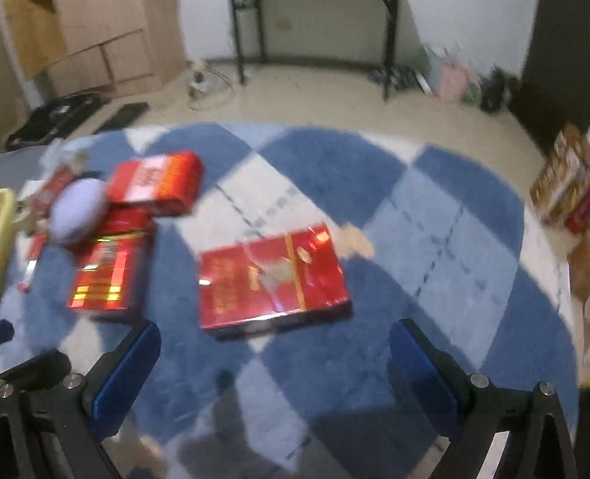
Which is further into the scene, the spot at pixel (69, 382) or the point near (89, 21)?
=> the point near (89, 21)
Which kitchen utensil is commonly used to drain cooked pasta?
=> A colander
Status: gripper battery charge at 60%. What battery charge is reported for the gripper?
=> The gripper's battery charge is reported as 60%.
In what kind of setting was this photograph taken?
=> Indoors, in a room
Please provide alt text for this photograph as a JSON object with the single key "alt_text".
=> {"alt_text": "A gripper's two fingers reach towards a shiny box on a table with a diamond-patterned covering, with other small items to the left."}
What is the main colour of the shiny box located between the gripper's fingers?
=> The shiny box is mainly red.
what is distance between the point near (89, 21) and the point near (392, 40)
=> about 1921 millimeters
